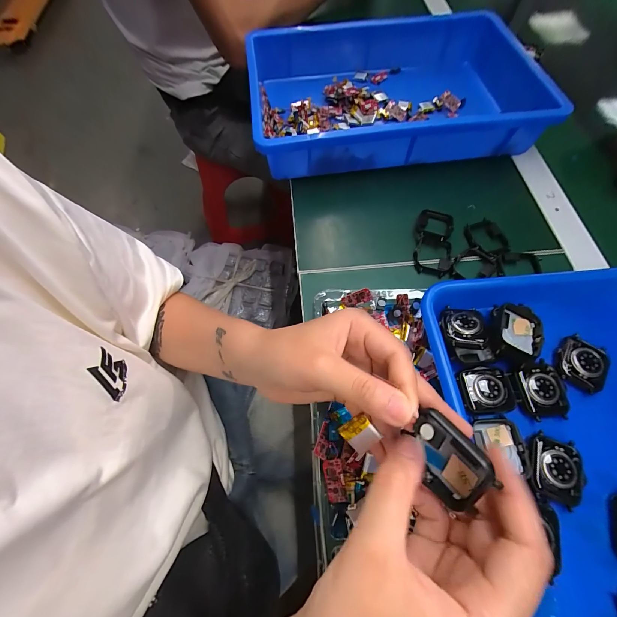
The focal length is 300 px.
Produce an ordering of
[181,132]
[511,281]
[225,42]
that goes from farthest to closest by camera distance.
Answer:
[181,132] → [225,42] → [511,281]

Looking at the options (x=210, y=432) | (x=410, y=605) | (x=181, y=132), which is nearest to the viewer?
(x=410, y=605)

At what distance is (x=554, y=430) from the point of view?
23.6 centimetres

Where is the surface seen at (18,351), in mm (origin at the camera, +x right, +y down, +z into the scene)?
(-155, 23, 161)

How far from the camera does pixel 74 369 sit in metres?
0.18

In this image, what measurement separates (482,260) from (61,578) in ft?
1.37

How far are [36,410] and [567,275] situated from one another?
0.41 m

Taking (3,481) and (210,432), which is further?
(210,432)

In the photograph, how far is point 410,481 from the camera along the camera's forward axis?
0.472 feet

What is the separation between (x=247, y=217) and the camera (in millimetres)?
1659

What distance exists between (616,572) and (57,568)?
34.9 centimetres

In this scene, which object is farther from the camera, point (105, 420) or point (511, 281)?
point (511, 281)

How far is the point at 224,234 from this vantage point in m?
1.26

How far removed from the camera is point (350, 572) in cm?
13.1

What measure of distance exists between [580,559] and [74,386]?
34.8cm

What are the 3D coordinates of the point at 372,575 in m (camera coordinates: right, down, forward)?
(0.027, 0.114, 0.129)

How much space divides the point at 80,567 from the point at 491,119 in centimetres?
52.6

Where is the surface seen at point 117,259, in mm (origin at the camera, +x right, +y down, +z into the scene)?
(-174, -45, 274)

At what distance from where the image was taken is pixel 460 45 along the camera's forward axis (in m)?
0.46

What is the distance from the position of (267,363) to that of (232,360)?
4.7 centimetres

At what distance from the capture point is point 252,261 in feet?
3.29

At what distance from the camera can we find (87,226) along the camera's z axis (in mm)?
252
